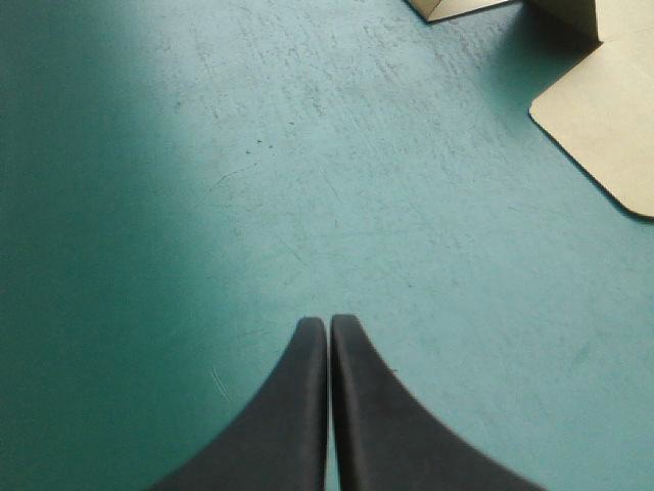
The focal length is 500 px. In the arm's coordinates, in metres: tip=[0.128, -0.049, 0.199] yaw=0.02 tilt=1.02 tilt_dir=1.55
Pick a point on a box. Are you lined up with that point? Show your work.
Box: pixel (603, 123)
Going straight down, the gripper lands at: (312, 478)
Error right in the image ≈ 0.216 m
Error up in the image ≈ 0.229 m
Image right, in the arm's axes = (cos(yaw), sin(yaw)) = (cos(0.02), sin(0.02)) = (1.000, 0.020)
Image up, in the arm's axes = (-sin(yaw), cos(yaw)) = (-0.020, 1.000)
Move = error right × image right + error up × image up = 0.216 × (1.000, 0.020) + 0.229 × (-0.020, 1.000) = (0.211, 0.233) m
Goal = tip + move = (0.128, -0.049) + (0.211, 0.233) = (0.339, 0.184) m
Length of the move = √(0.211² + 0.233²) = 0.314 m
Lined up (within 0.02 m)? 0.314 ≥ 0.02, so no
